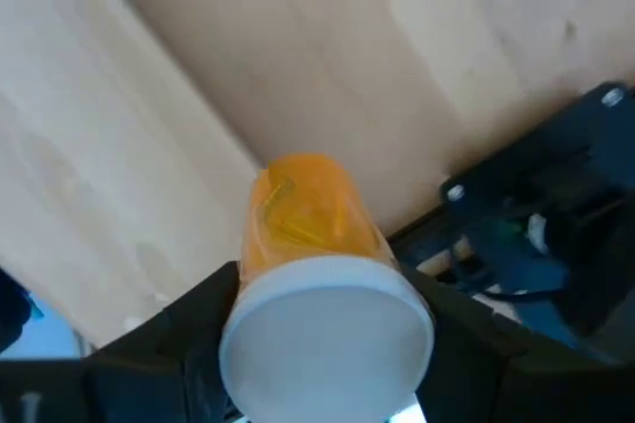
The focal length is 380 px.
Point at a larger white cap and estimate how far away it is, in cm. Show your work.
Position in the image: (327, 346)
Edges: (222, 339), (433, 339)
Span in the image = 433 - 222 = 211 px
Physical span ~ 4.1 cm
Depth = focal length * physical span / span in the image = 380 * 4.1 / 211 = 7.4 cm
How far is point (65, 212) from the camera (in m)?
0.26
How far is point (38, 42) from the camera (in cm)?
21.4
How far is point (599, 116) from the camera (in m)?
0.24
